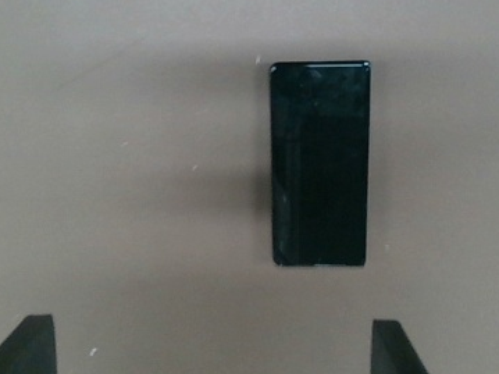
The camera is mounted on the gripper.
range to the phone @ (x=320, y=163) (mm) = 385
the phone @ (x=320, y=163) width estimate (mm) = 68
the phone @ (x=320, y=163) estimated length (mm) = 153
